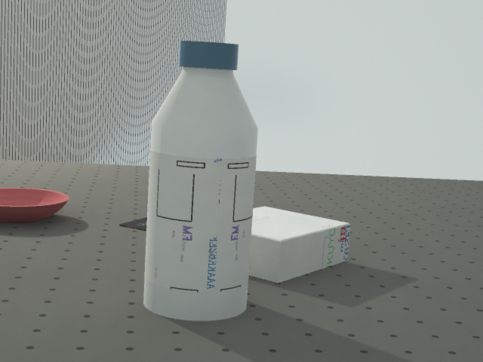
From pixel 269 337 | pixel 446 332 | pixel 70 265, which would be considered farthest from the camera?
pixel 70 265

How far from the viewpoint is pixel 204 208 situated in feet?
1.241

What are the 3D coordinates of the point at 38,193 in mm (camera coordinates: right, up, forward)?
(-166, -10, 629)

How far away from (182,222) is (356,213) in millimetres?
353

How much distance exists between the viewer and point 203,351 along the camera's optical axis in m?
0.347

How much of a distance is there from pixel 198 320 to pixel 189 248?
38mm

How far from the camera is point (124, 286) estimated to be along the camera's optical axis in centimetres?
43.8

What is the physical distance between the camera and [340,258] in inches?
20.39

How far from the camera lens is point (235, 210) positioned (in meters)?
0.385

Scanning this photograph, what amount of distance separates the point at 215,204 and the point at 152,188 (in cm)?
3.6

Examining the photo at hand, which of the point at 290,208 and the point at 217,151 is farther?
the point at 290,208

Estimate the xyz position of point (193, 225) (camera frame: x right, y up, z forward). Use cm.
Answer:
(-2.4, -2.2, 37.9)

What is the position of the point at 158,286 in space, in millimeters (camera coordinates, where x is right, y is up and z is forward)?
(-43, -54, 391)

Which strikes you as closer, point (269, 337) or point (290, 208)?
point (269, 337)

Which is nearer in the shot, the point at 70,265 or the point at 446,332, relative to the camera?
the point at 446,332

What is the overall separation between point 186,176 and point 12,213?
23.2cm

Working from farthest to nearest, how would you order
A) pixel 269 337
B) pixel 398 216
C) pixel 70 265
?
1. pixel 398 216
2. pixel 70 265
3. pixel 269 337

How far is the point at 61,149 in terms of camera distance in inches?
190.05

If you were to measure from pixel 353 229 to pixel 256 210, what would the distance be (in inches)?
4.82

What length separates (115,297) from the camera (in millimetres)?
416

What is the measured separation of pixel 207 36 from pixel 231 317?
5.541 m

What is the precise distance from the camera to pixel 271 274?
0.463 metres

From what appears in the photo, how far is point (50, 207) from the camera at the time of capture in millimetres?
573
